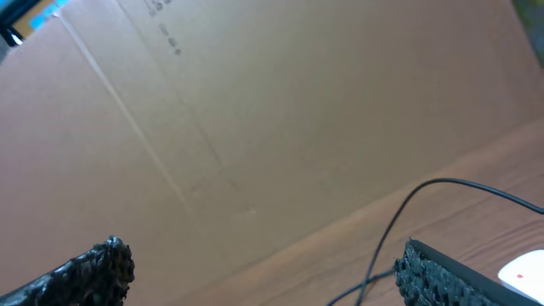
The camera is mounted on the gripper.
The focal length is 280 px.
end effector centering move for the white adapter (cm) ... 25 to the right; 15 down
TCP to the white adapter along tool axis (cm) ... 13
